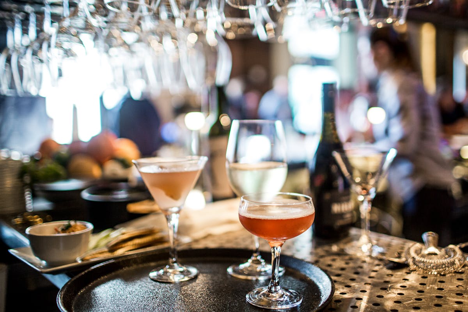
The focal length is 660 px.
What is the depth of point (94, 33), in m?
1.14
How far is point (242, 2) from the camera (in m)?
0.98
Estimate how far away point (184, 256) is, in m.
1.07
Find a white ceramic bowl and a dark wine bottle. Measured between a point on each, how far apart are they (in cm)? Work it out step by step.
White ceramic bowl: pixel (58, 242), depth ≈ 100.8 cm
Dark wine bottle: pixel (330, 178), depth ≈ 119.5 cm
Offset in the image plane ≈ 45.2 cm
Depth offset = 119.5 − 100.8 = 18.7 cm
Total distance = √(offset in the image plane² + depth offset²) = √(45.2² + 18.7²) = 48.9 cm
